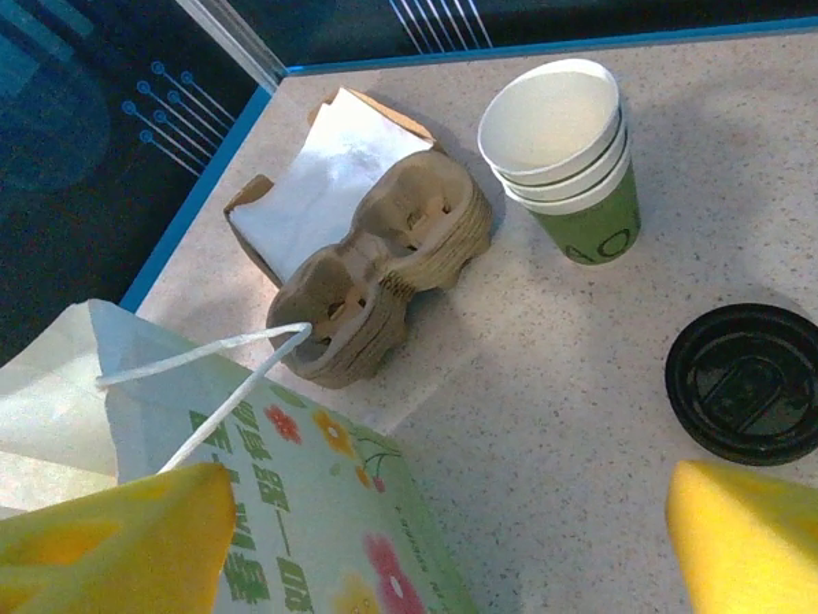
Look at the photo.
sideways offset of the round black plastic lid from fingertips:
right 18.3 centimetres
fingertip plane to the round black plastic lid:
19.0 centimetres
